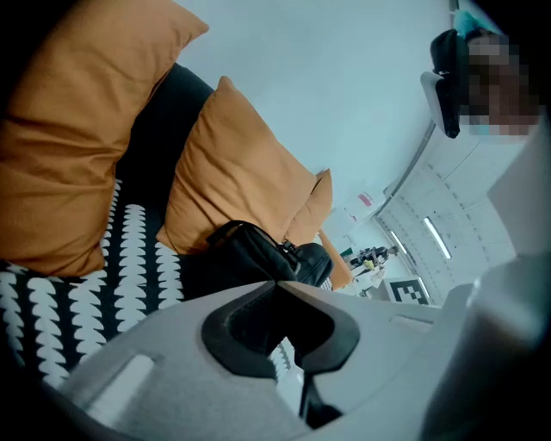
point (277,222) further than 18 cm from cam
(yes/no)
Yes

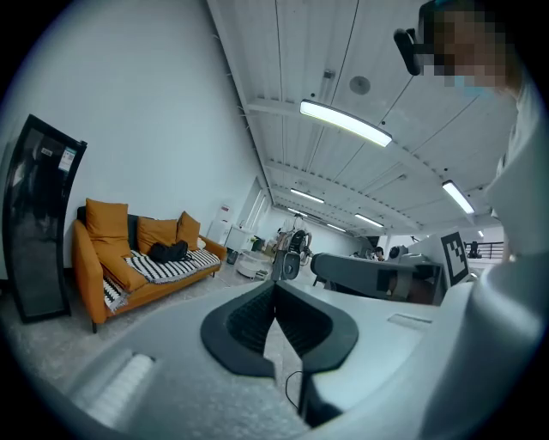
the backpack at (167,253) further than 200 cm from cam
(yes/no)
No

